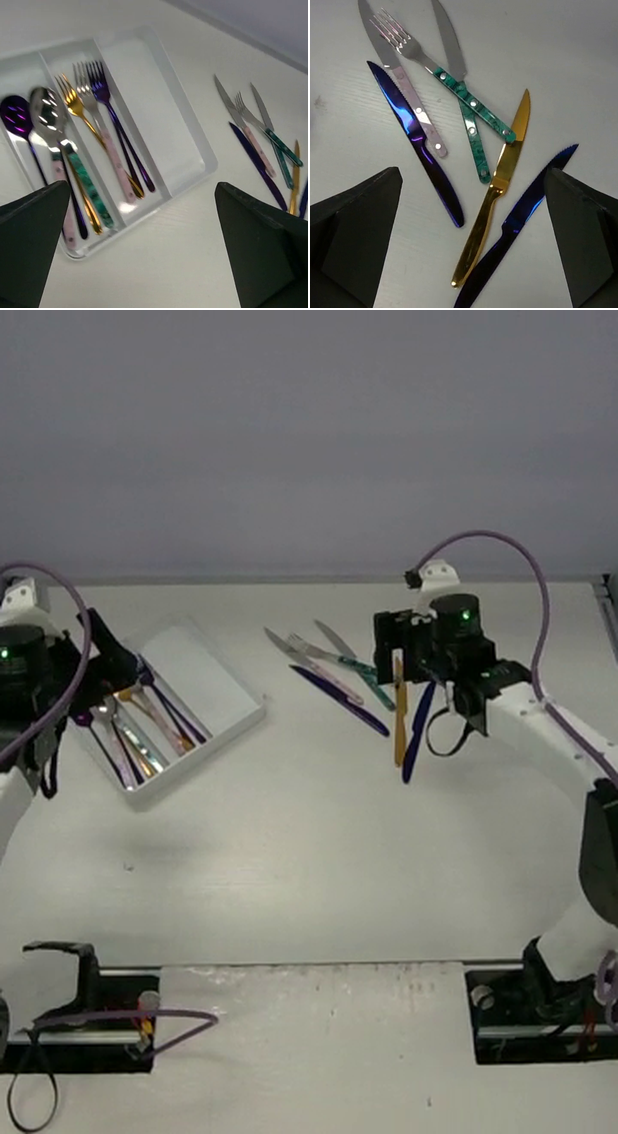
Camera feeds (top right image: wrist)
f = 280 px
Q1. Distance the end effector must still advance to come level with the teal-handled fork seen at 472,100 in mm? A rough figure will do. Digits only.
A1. 140

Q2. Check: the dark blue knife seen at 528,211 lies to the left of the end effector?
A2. no

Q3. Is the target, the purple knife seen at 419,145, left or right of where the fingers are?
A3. left

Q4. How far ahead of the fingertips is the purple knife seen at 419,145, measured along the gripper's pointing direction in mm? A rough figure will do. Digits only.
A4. 108

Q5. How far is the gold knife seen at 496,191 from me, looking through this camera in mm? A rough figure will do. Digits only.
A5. 291

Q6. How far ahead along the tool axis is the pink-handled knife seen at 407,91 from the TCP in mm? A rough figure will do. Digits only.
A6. 160

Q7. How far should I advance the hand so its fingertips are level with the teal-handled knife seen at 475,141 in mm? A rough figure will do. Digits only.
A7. 108

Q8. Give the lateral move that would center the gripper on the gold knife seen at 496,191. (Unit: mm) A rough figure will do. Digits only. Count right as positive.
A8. 26

